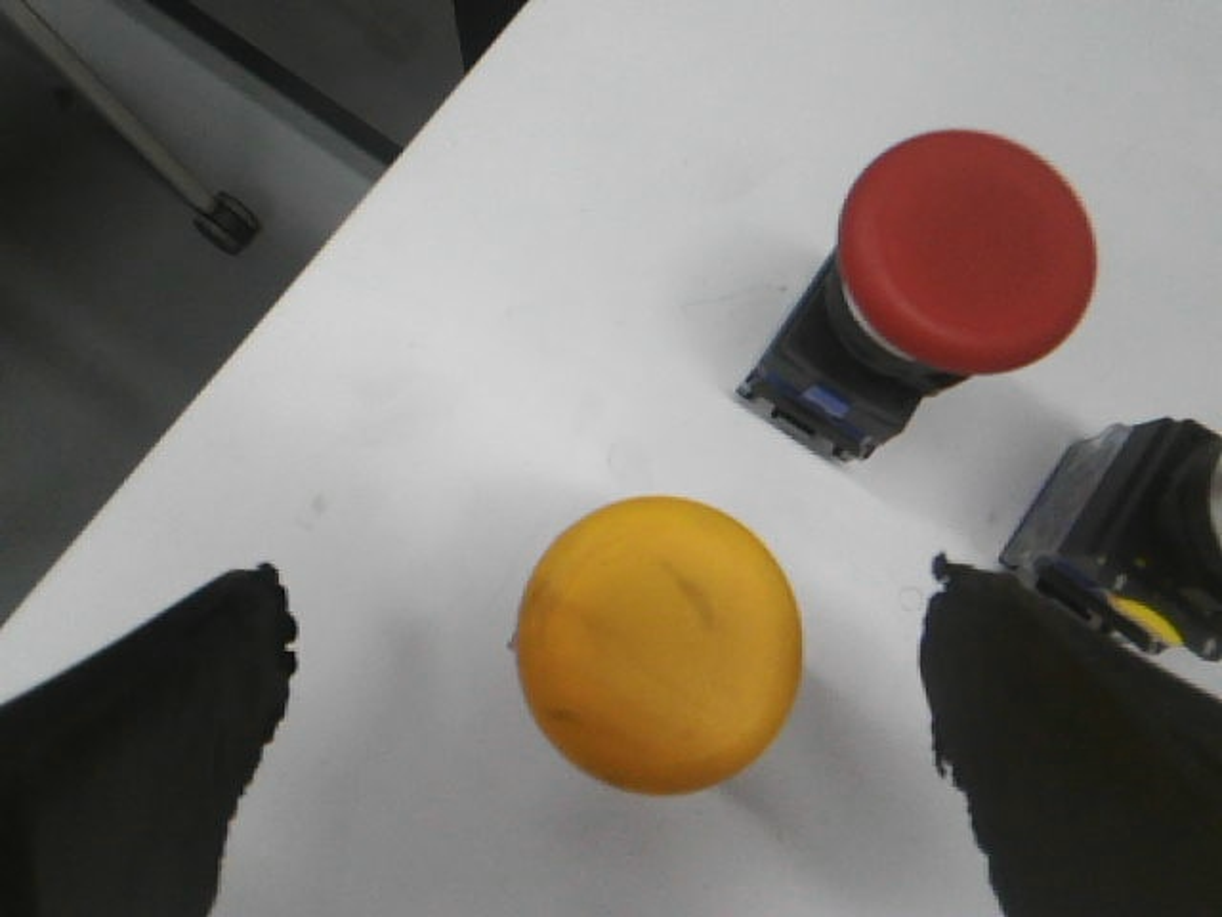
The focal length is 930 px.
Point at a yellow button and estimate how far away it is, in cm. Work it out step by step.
Location: (659, 629)
Endpoints: (658, 497), (658, 791)
Size in pixels = 791 − 497 = 294 px
Actual size ≈ 3.8 cm
Depth = focal length × actual size / size in pixels = 930 × 3.8 / 294 = 12.0 cm
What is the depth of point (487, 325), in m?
0.207
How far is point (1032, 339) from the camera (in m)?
0.134
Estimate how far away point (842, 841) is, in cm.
18.8
